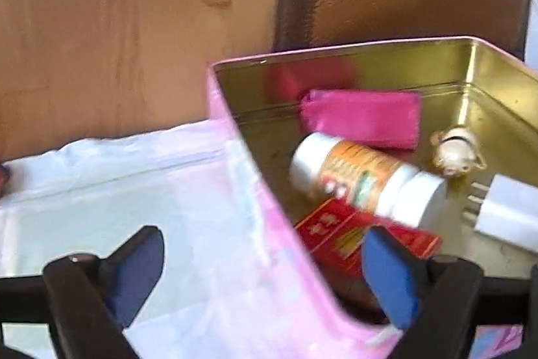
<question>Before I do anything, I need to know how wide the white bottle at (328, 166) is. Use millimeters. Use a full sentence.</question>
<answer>Side to side, the width of the white bottle at (328, 166) is about 42 millimeters.</answer>
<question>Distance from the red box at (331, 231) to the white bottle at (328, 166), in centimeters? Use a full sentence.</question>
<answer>The white bottle at (328, 166) and the red box at (331, 231) are 5.2 centimeters apart.</answer>
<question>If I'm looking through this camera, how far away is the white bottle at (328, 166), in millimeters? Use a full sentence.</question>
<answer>The white bottle at (328, 166) sits 332 millimeters from the camera.</answer>
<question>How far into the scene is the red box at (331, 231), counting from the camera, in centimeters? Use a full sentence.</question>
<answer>From where the picture was taken, the red box at (331, 231) is about 29.6 centimeters away.</answer>
